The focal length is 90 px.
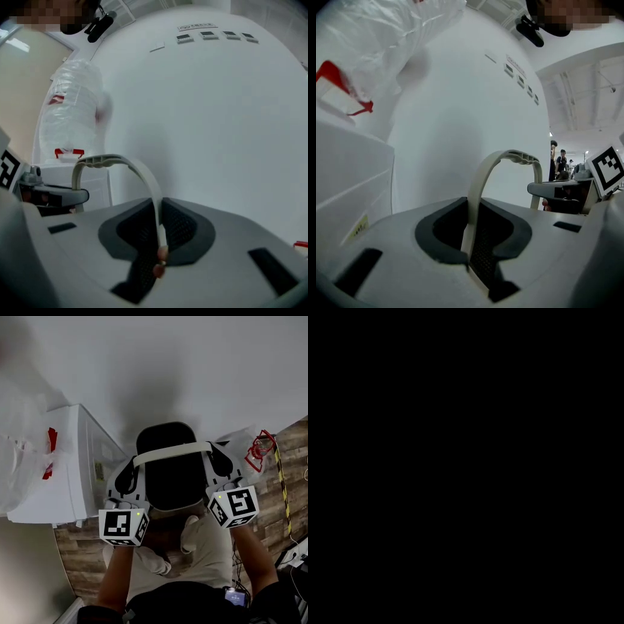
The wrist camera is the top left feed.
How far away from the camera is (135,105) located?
32.9cm

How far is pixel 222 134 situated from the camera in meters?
0.204

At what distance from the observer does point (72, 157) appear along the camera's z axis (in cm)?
26.0

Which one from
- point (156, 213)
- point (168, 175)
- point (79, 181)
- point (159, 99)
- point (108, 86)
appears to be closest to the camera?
point (156, 213)

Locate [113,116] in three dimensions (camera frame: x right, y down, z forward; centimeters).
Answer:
(-18.0, -16.8, 37.3)

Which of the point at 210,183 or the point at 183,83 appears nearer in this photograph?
the point at 210,183

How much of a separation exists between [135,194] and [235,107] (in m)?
0.420

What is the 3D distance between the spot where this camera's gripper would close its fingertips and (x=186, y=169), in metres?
0.160

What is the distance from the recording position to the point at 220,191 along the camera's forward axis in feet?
0.639

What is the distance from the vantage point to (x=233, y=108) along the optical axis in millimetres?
193

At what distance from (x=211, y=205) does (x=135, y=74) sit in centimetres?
59.7

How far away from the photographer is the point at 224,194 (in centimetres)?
18.9

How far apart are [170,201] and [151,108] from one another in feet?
0.975

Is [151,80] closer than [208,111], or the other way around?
[208,111]

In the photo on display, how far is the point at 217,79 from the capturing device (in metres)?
0.211

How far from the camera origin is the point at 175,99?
0.877 feet

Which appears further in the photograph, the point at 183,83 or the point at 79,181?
the point at 183,83

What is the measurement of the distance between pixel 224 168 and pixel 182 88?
0.283 m

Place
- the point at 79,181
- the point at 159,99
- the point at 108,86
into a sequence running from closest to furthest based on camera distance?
the point at 79,181 → the point at 159,99 → the point at 108,86

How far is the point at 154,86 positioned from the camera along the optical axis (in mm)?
303

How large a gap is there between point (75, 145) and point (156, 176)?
0.308m

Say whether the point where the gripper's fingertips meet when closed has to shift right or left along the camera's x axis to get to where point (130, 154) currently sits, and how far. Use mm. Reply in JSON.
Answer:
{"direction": "left", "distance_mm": 80}

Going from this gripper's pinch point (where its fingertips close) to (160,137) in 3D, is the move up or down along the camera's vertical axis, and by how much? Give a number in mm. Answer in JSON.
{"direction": "up", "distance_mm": 103}

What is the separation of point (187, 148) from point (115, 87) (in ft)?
1.549

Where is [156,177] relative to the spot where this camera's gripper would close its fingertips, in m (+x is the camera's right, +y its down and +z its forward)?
(0.010, 0.020, 0.164)

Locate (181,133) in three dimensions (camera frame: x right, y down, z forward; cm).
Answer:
(8.0, -6.0, 25.1)

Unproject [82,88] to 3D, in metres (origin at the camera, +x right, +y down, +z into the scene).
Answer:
(-0.288, -0.261, 0.259)
